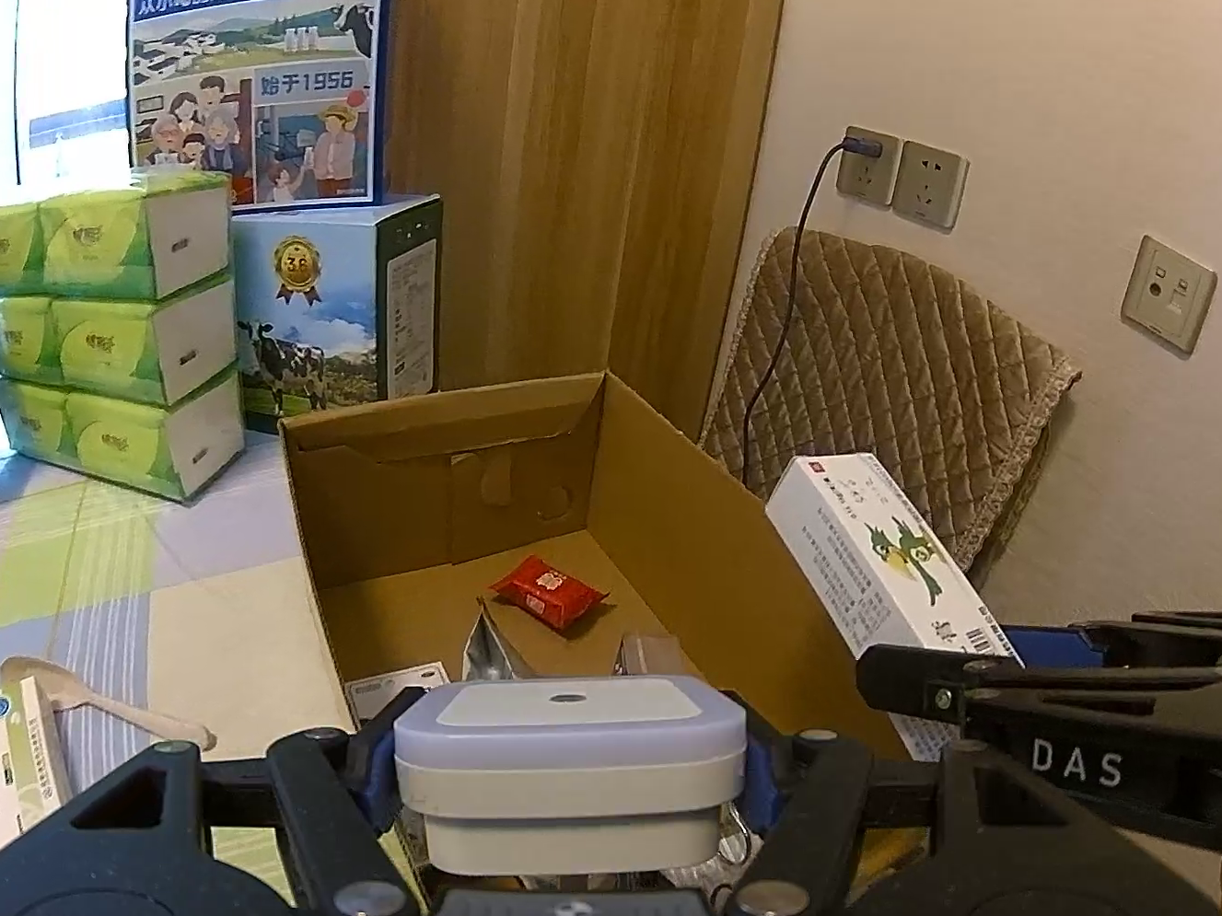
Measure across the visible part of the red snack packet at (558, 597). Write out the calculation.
Actual size ≈ 5.5 cm
Opposite edges: (512, 570), (584, 613)
Size in the image = √((584 - 512)² + (613 - 570)²) = 84 px
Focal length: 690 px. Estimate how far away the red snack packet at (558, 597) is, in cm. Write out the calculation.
Depth = focal length · actual size / size in the image = 690 · 5.5 / 84 = 45.2 cm
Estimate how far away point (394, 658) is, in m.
0.393
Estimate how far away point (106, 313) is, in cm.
39.8
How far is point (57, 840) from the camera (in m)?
0.057
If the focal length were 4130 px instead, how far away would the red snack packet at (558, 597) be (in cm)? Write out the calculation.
Depth = focal length · actual size / size in the image = 4130 · 5.5 / 84 = 270.4 cm
